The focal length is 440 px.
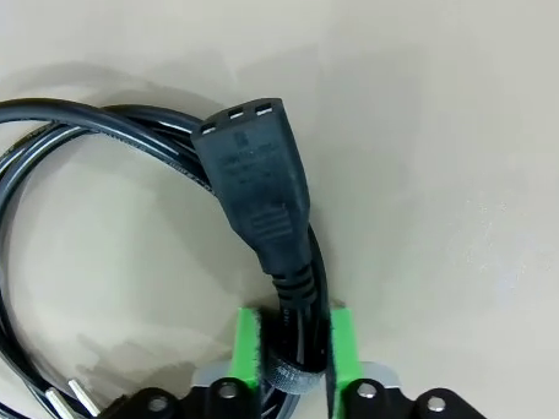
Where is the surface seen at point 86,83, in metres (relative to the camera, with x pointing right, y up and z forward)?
(-0.061, 0.040, 0.127)

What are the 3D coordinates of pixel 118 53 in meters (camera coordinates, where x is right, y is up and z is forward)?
(-0.049, 0.048, 0.124)

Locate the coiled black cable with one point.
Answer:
[293,324]

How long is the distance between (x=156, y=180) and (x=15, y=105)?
5.1cm

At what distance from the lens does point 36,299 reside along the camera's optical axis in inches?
6.01

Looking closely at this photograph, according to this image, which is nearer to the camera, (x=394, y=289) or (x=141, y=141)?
(x=141, y=141)

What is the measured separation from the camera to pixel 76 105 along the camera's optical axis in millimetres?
114

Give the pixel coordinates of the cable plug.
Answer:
(253, 178)

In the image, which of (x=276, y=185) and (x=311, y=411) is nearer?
(x=276, y=185)

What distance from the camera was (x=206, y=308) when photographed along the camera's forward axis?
0.153m

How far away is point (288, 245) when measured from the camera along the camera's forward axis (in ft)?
0.380

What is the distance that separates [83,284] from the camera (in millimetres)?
150

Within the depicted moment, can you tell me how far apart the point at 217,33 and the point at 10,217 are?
0.322 ft

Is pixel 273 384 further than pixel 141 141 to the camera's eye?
Yes

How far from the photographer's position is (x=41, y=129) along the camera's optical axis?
12.6cm

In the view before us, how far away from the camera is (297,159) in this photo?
0.107 m

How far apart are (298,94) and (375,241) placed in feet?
0.179

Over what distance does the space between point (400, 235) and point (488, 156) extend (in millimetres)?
41

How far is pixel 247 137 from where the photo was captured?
0.101 metres
